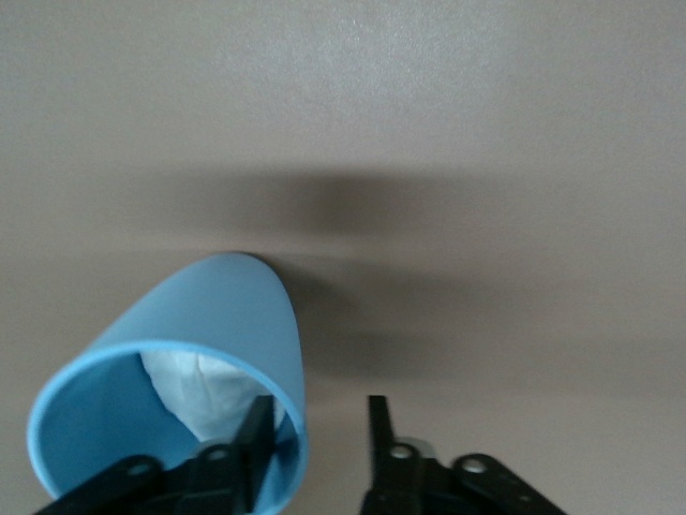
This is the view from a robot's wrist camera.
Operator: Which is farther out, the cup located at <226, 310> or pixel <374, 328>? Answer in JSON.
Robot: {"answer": "pixel <374, 328>"}
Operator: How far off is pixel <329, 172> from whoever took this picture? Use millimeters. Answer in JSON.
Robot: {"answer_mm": 196}
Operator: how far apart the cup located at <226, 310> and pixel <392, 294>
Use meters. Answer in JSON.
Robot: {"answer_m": 0.101}
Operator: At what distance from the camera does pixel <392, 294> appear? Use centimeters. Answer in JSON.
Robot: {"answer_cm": 21.5}
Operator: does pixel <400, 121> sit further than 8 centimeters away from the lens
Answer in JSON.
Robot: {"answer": true}
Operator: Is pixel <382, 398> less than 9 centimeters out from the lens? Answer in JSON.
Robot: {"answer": false}
